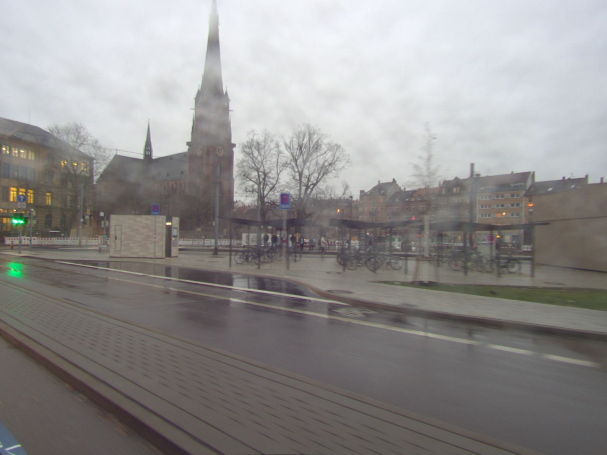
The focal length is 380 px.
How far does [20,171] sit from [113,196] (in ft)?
80.2

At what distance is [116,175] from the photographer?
2611 inches

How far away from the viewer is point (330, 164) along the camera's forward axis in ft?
206

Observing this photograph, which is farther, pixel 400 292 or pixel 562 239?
pixel 562 239

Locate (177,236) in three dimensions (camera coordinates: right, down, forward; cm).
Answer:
(-907, 62, 2672)

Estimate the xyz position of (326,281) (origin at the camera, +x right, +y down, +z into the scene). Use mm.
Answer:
(840, 1939, 13972)

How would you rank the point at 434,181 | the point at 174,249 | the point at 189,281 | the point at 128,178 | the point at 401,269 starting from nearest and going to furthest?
the point at 189,281 → the point at 434,181 → the point at 401,269 → the point at 174,249 → the point at 128,178

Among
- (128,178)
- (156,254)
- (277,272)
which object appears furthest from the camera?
(128,178)

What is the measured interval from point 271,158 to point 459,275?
5613 cm

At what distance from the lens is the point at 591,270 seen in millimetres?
21952

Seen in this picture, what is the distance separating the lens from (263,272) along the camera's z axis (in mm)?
17180

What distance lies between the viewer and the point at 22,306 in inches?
268

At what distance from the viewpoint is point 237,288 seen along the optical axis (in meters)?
11.3

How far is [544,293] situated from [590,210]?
36.7ft

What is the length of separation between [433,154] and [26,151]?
86.9 metres

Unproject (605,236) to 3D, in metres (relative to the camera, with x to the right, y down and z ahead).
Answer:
(15.73, 0.44, 20.71)

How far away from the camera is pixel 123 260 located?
24369 mm

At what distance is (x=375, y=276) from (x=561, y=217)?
1476 cm

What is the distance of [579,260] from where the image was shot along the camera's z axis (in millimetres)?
22644

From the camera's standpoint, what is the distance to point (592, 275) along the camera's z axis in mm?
19337

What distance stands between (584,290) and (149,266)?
74.6 feet

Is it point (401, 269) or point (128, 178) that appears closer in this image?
point (401, 269)

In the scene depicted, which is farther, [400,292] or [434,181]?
[434,181]
